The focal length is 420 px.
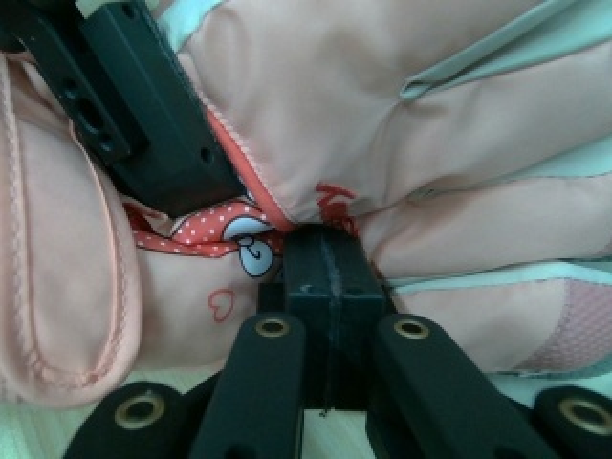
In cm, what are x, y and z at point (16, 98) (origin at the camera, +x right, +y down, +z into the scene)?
(-6.0, -2.7, 8.1)

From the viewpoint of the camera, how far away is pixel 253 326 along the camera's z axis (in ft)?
0.228

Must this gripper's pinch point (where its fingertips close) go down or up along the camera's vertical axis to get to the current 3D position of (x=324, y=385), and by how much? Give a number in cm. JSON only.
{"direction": "down", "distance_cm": 2.3}

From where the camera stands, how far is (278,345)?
6.5 cm

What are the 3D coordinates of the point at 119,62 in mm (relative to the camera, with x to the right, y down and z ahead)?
(-36, -32, 77)

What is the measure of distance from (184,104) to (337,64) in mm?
33

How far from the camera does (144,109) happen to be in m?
0.081

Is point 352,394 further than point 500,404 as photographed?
Yes

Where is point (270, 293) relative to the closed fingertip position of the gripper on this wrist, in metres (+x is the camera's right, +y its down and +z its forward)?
(-0.008, 0.007, -0.025)

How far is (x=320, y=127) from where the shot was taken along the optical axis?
9.5 cm

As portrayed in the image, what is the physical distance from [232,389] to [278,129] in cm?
6.0

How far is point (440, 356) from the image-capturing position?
0.064 m

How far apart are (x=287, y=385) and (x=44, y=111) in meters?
0.076

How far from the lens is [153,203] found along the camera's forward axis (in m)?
0.092

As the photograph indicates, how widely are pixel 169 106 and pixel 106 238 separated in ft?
0.105

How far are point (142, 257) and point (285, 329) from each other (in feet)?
0.140

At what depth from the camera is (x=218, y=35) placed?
0.088 metres

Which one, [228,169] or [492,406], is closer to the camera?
[492,406]

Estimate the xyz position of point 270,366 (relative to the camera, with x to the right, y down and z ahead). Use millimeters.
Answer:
(-5, 20, 60)

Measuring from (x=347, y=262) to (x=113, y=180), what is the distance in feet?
0.185

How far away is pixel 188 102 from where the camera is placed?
8.7cm

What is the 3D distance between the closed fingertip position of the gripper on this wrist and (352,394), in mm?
42

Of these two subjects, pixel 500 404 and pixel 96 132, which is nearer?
pixel 500 404

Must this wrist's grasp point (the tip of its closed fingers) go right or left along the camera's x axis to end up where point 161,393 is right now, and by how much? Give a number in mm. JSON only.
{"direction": "left", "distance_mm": 21}

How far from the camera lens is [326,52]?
0.285 feet
